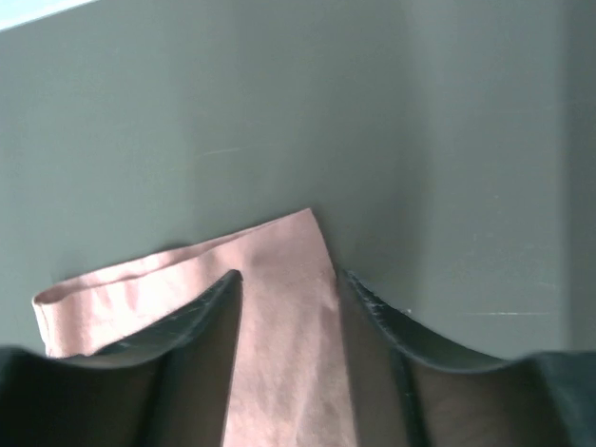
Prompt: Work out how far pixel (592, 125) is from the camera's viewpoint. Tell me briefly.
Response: 12.1 centimetres or so.

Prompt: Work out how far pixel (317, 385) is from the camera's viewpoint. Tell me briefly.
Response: 15.8 centimetres or so.

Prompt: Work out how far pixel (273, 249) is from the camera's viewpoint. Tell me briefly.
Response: 15.8 centimetres or so.

